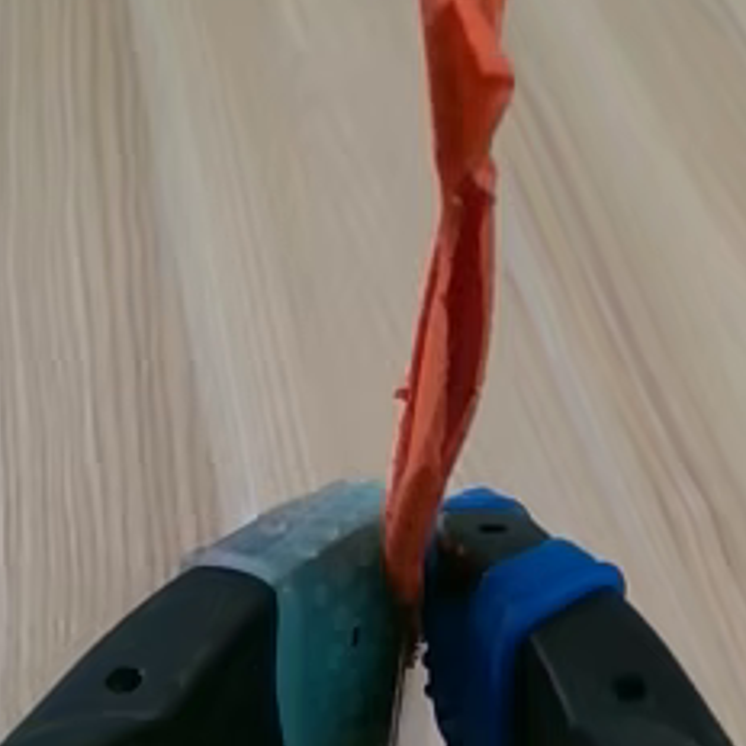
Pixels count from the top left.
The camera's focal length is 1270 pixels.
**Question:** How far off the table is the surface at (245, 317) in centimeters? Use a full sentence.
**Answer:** Measured up from the table, the surface at (245, 317) is at 0.0 centimetres.

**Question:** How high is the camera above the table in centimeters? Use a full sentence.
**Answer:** The camera is 37.6 centimetres above the table.

